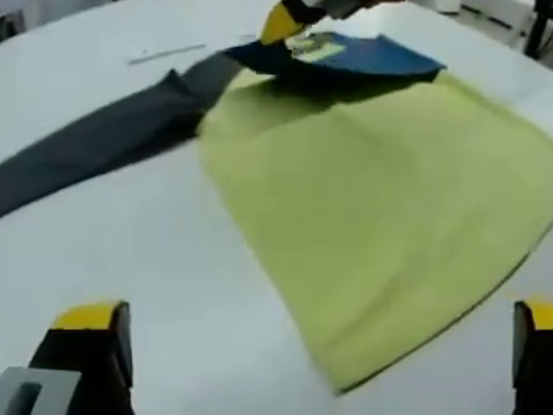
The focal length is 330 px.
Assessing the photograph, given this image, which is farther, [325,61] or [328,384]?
[325,61]

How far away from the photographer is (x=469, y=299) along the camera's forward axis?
179 millimetres

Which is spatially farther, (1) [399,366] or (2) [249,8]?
(2) [249,8]

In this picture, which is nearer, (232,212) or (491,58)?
(232,212)

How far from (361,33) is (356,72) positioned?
0.202 m

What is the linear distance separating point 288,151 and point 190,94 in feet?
0.481

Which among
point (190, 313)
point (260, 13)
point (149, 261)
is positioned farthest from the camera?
point (260, 13)

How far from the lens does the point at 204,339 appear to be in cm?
17.3

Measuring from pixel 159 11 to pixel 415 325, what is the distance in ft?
2.578

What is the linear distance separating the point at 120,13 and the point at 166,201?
714 mm

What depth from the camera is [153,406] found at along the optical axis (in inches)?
5.72

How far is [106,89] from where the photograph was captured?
374 millimetres

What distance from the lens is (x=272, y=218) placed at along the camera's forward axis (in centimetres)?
23.1

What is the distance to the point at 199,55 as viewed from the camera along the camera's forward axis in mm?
434

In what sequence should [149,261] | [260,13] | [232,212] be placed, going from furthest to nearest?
[260,13] > [232,212] > [149,261]

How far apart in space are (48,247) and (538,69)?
2.571ft

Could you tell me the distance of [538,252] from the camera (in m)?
0.196

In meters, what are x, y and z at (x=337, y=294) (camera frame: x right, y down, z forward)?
(0.035, 0.052, 0.190)

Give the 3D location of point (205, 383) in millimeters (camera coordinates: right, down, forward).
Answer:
(-40, 94, 156)

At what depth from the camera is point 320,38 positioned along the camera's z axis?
0.463 meters

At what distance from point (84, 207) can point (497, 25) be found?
16.811 feet

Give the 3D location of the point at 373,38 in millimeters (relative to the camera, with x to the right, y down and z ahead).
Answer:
(156, -277, 475)

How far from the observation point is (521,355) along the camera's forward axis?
0.225 feet
